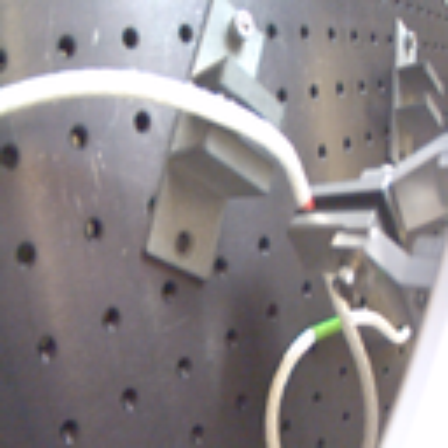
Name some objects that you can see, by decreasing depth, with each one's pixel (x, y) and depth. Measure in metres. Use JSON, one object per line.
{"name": "gray plastic bracket", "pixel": [414, 85], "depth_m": 0.245}
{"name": "gray plastic bracket", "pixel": [208, 166], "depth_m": 0.132}

